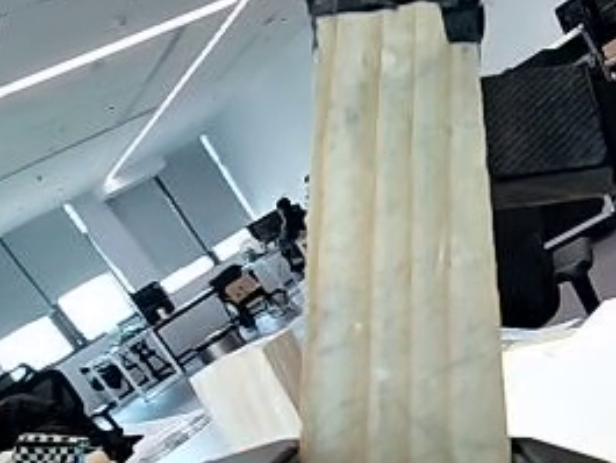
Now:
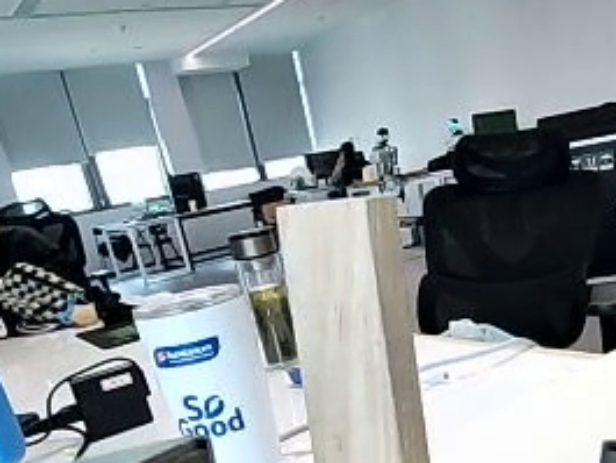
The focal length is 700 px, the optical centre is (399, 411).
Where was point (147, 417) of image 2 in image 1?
out of view
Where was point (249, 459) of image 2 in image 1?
out of view
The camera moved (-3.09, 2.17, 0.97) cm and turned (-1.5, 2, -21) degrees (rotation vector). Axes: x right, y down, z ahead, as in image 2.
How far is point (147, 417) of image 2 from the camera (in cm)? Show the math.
Same point in image 1: out of view, so can't triangulate
Estimated depth: about 83.3 cm
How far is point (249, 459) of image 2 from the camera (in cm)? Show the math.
Same point in image 1: out of view, so can't triangulate
Estimated depth: about 56.1 cm
